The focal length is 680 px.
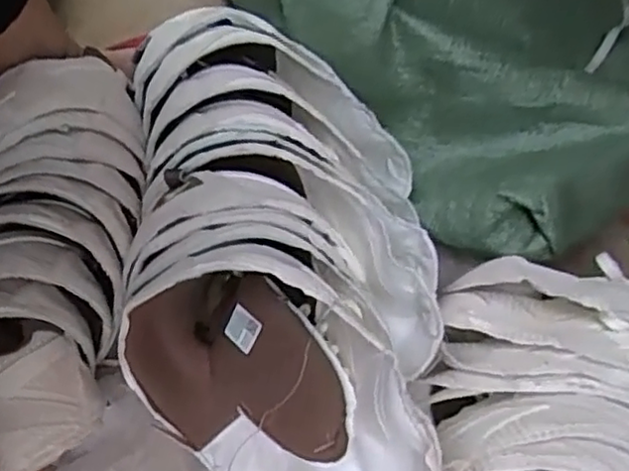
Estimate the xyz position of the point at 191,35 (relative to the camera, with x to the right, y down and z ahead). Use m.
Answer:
(-0.106, -0.167, 0.588)

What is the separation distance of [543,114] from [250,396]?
34.7cm

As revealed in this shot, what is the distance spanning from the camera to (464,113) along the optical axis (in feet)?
2.042

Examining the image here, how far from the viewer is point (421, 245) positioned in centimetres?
51.6

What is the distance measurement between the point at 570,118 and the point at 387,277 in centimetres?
26.0

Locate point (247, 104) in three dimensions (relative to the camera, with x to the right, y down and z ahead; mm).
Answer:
(-55, -102, 552)

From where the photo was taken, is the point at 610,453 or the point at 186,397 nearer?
the point at 610,453

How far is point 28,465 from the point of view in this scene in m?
0.354

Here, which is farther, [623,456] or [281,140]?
[281,140]

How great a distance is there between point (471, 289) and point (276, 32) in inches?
10.33

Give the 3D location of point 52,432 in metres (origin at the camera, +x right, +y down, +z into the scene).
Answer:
(-0.153, 0.115, 0.370)

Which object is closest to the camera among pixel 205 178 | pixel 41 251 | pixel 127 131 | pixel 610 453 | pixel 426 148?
pixel 610 453

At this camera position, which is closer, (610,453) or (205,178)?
(610,453)

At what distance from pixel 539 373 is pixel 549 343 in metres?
0.021

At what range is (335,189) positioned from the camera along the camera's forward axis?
1.561 feet

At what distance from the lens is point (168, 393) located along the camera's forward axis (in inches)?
18.59

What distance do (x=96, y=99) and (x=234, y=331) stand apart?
0.214 meters

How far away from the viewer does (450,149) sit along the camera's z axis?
645 millimetres

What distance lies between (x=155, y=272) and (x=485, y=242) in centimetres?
29.0

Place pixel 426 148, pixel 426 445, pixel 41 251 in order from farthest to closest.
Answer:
pixel 426 148 → pixel 41 251 → pixel 426 445

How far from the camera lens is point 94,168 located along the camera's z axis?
50.8 cm

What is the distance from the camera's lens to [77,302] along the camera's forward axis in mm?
447

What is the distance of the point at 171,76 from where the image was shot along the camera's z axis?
1.953 ft
